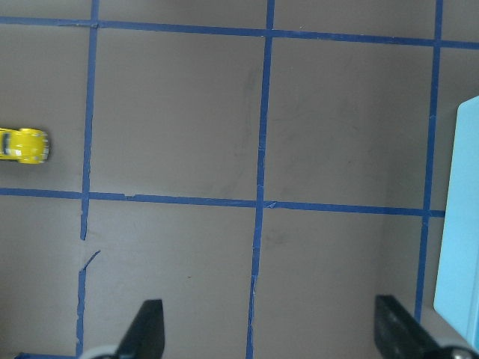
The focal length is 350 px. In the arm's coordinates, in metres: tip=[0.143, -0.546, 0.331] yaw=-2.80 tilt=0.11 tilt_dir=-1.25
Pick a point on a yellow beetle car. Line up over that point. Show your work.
Yellow beetle car: pixel (24, 145)
Going straight down, the gripper lands at: (250, 225)
Gap right in the image ≈ -0.299 m
Gap up in the image ≈ 0.116 m
Image right, in the arm's axes = (cos(yaw), sin(yaw)) = (cos(-2.80), sin(-2.80)) = (-0.942, -0.335)
Image up, in the arm's axes = (-sin(yaw), cos(yaw)) = (0.335, -0.942)
Move = gap right × image right + gap up × image up = -0.299 × (-0.942, -0.335) + 0.116 × (0.335, -0.942) = (0.321, -0.009) m
New position = tip + move = (0.143, -0.546) + (0.321, -0.009) = (0.464, -0.555) m
Distance to move = √(0.321² + (-0.009)²) = 0.321 m
Lined up already (within 0.02 m)? 0.321 ≥ 0.02, so no
